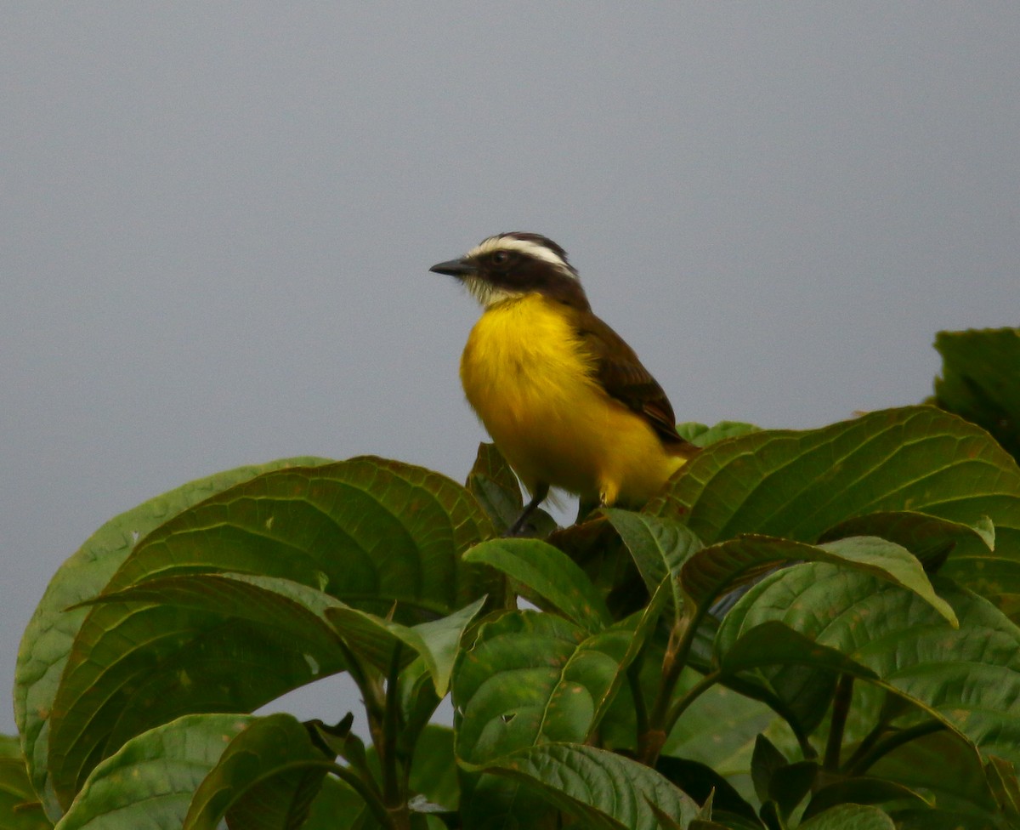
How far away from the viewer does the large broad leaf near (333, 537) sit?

The depth is 19.7 inches.

